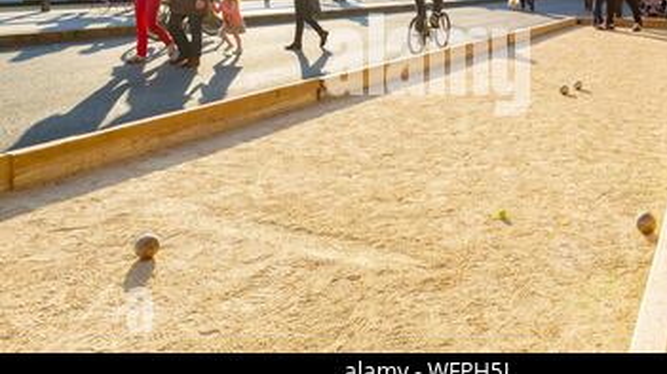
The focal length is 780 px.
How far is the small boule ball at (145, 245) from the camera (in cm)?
304.5
